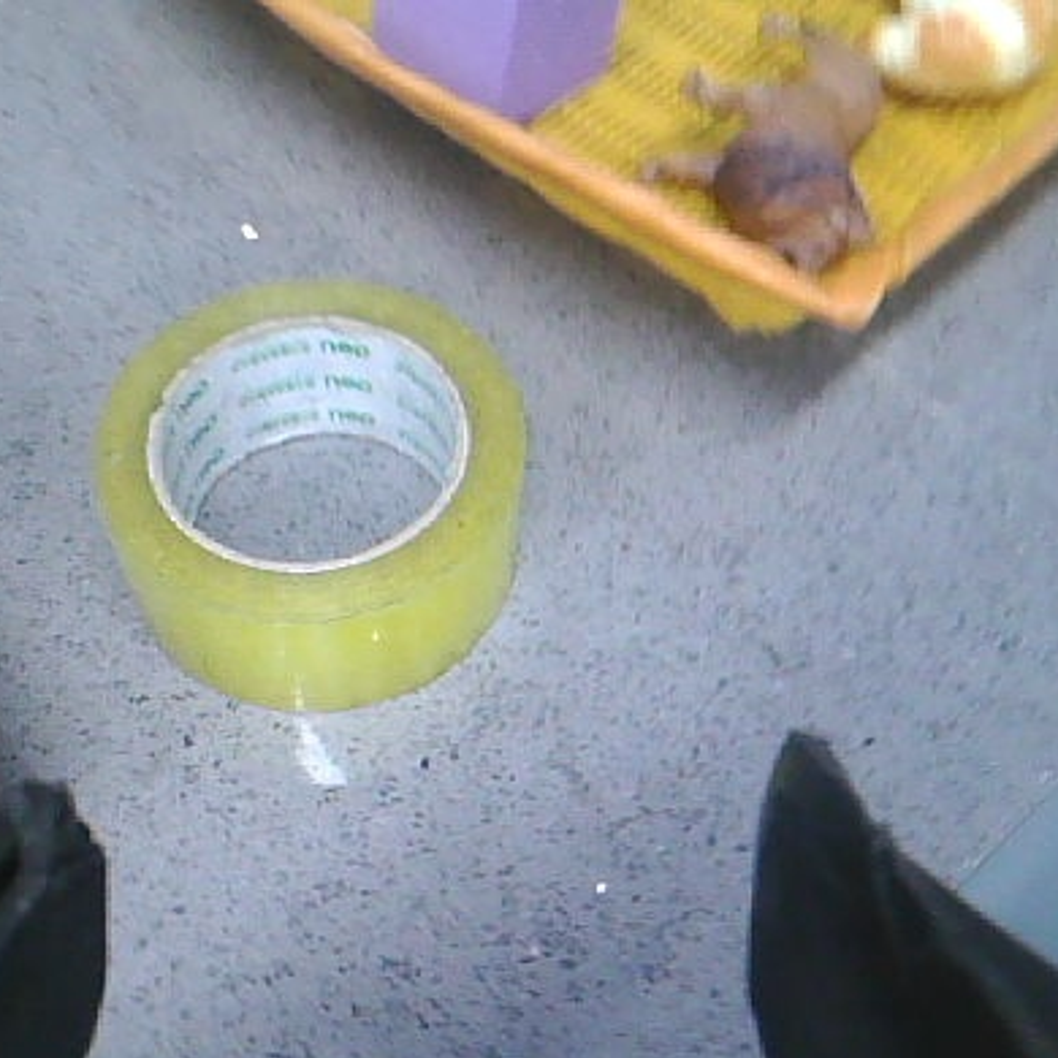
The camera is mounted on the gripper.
Input: Horizontally in the camera view, the space between the purple block at pixel [516, 55] and the tape lies on which side of the purple block at pixel [516, 55], right or left?
Output: left
Input: If a vertical crop line were drawn between the purple block at pixel [516, 55] and the tape, which side, left or right, should you keep to retain the tape?
Output: left
